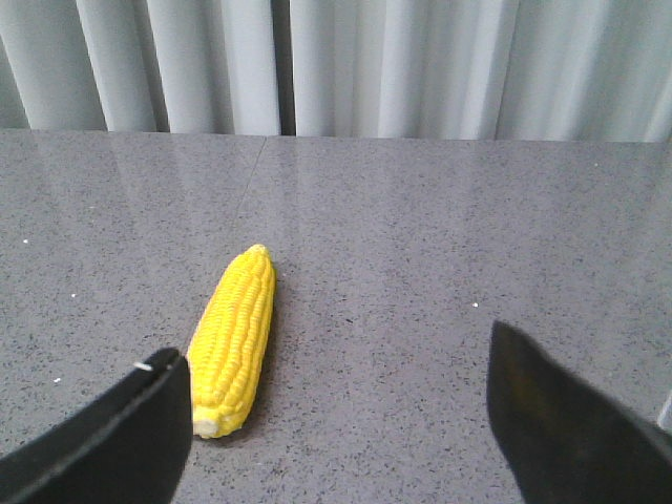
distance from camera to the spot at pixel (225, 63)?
0.689 m.
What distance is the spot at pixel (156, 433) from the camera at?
0.096 m.
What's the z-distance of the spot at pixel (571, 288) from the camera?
0.446 m.
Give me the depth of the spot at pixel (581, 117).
0.685 m.
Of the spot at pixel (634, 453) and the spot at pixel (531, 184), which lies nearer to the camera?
The spot at pixel (634, 453).
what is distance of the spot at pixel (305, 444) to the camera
0.323 m.
